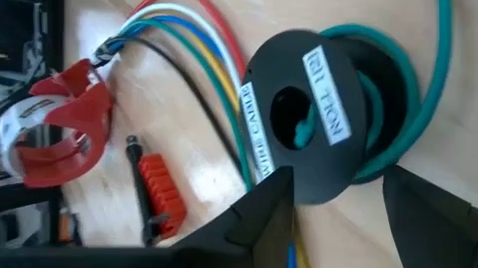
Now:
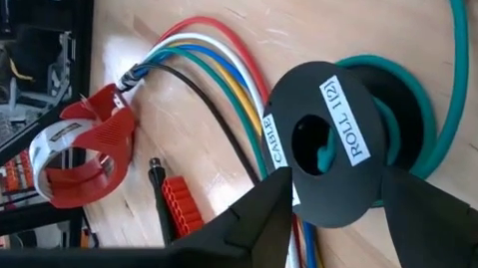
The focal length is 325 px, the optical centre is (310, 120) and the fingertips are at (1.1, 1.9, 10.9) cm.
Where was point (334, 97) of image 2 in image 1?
[317, 70]
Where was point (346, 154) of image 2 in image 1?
[326, 132]
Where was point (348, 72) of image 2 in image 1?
[332, 42]
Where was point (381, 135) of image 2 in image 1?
[364, 114]
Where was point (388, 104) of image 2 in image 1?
[372, 78]
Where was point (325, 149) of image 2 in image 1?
[305, 124]
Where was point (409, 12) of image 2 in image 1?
out of view
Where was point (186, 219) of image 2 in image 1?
[164, 197]
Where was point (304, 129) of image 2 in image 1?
[283, 101]
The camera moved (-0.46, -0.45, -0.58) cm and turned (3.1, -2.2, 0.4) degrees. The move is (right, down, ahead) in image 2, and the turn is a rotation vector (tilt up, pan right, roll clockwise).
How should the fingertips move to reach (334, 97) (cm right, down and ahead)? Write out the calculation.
Same point in image 1: (317, 70)
Lens distortion: small
Without the rotation = (317, 70) rotated by (-3.1, 2.2, -0.4) degrees = (329, 88)
Parallax in y = 88 - 97 = -9 px, too small to triangulate
Depth: about 12.5 cm
Right of the camera = (x - centre x) * depth / focal length = (334 - 310) * 12.5 / 325 = 0.9 cm
Down from the camera = (y - centre y) * depth / focal length = (97 - 120) * 12.5 / 325 = -0.9 cm
From the fingertips = (right, down, depth) - fingertips = (0.9, -0.9, 12.5) - (1.1, 1.9, 10.9) = (-0.2, -2.8, 1.6) cm
Between the fingers? no
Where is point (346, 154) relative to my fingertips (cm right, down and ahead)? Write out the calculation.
Same point in image 1: (326, 132)
Lens distortion: small
Without the rotation = (326, 132) rotated by (-3.1, 2.2, -0.4) degrees = (339, 150)
Parallax in x = 339 - 346 = -7 px, too small to triangulate
Depth: about 12.1 cm
Right of the camera = (x - centre x) * depth / focal length = (346 - 310) * 12.1 / 325 = 1.3 cm
Down from the camera = (y - centre y) * depth / focal length = (154 - 120) * 12.1 / 325 = 1.3 cm
From the fingertips = (right, down, depth) - fingertips = (1.3, 1.3, 12.1) - (1.1, 1.9, 10.9) = (0.2, -0.6, 1.2) cm
Between the fingers? maybe
